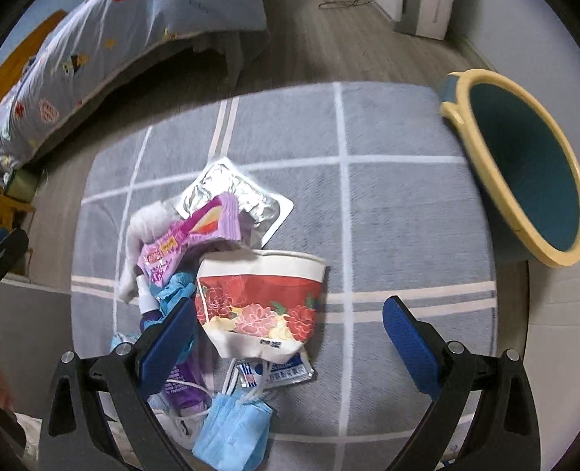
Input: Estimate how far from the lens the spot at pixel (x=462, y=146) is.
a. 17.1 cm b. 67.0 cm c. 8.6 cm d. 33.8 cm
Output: a
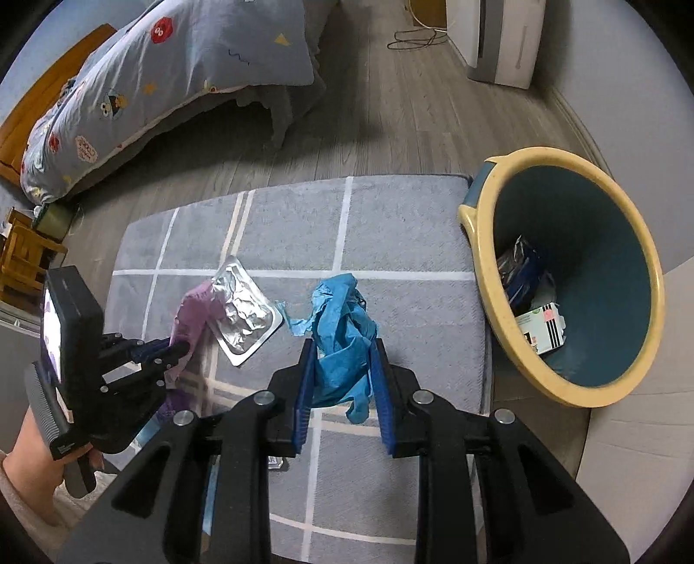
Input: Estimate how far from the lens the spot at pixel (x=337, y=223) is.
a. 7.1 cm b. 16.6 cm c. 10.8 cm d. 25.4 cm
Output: d
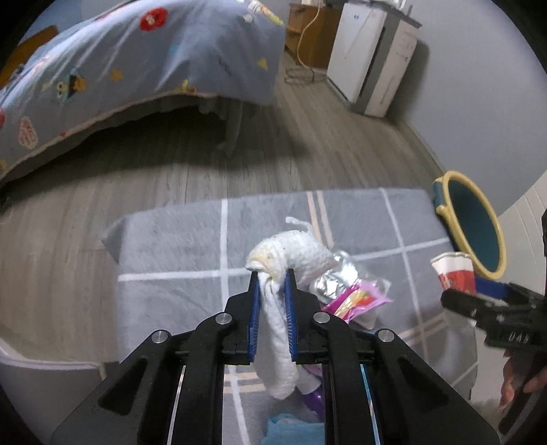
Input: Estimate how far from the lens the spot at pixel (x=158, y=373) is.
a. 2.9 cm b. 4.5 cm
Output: b
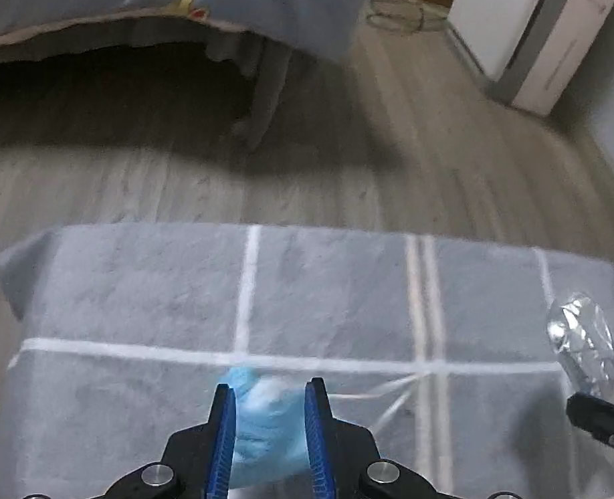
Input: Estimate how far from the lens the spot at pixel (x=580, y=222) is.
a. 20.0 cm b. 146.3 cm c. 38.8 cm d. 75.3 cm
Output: d
